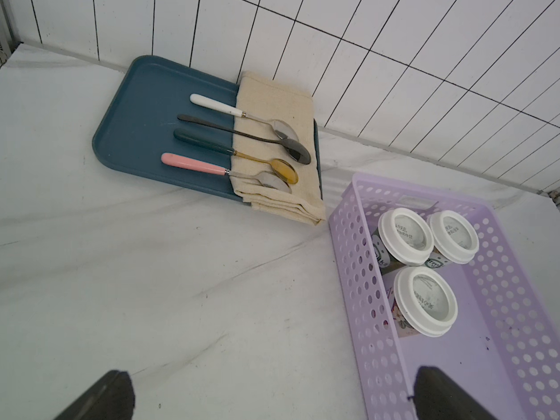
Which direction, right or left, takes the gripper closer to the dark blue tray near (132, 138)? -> Left.
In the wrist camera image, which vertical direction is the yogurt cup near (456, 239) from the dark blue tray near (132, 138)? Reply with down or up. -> Down.
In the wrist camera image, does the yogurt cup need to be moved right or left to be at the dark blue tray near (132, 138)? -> Left.
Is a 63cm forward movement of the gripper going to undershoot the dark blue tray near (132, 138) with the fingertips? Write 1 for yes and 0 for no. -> 0
